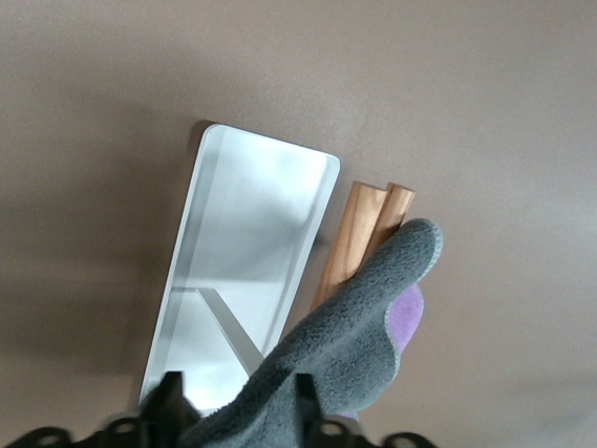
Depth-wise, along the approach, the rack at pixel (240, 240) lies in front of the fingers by 0.141 m.
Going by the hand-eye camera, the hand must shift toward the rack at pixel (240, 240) up.
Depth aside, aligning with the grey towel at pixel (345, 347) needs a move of 0.048 m to the right and 0.018 m up.
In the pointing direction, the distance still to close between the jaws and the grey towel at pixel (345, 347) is 0.026 m.
